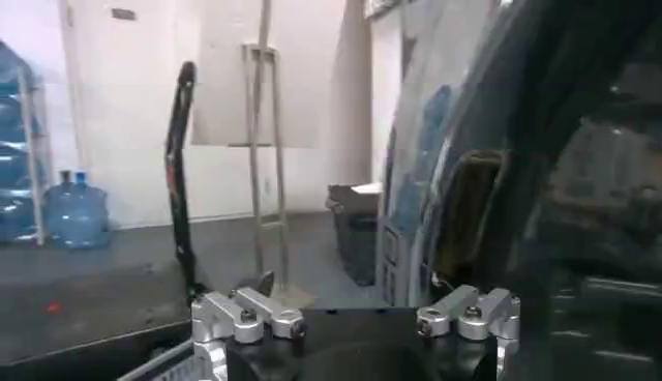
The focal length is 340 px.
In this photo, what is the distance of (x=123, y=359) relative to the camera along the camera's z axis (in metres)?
0.802

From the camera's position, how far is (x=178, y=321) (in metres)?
0.858

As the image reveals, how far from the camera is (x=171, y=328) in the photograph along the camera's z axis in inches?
33.24
